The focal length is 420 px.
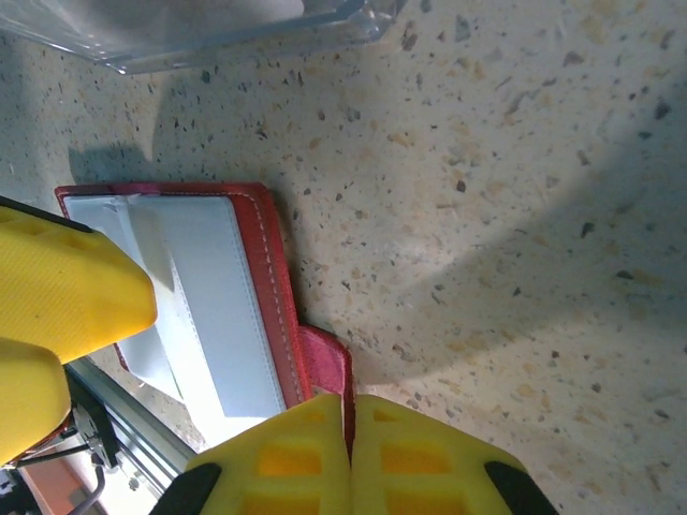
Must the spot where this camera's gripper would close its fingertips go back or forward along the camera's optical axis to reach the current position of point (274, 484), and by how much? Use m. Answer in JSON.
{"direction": "back", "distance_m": 0.035}

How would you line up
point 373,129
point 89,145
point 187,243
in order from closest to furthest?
1. point 373,129
2. point 187,243
3. point 89,145

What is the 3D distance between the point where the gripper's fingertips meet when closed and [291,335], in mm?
31

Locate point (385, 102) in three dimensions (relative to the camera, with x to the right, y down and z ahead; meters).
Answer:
(0.008, -0.031, 0.081)

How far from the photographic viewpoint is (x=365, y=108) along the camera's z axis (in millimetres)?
84

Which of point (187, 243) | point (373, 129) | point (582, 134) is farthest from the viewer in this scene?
point (187, 243)

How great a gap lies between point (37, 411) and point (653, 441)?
0.107 metres

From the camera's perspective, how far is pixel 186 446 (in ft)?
0.809

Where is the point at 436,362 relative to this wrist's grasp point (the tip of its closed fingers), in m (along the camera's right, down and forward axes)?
(0.019, -0.012, 0.003)

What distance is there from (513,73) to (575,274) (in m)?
0.034

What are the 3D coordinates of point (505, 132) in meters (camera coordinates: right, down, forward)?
(0.026, -0.021, 0.069)

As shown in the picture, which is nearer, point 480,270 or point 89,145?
point 480,270

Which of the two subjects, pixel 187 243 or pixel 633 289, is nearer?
pixel 633 289

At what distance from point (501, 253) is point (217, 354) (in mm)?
92

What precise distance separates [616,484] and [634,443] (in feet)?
0.036

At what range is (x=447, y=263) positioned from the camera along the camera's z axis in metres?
0.085

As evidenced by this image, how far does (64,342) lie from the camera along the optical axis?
118 millimetres

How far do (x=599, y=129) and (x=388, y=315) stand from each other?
5.8 centimetres

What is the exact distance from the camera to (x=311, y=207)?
10.4 cm

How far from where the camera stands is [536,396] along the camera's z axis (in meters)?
0.083

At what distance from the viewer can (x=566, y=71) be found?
6.0cm

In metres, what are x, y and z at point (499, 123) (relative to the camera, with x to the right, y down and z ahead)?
(0.025, -0.023, 0.069)

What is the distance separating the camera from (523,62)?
6.3cm

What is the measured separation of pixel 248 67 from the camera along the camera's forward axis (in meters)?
0.101

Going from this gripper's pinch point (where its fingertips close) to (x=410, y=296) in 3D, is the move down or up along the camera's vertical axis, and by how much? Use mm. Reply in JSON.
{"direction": "up", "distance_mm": 27}

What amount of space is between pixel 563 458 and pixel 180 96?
0.133 meters
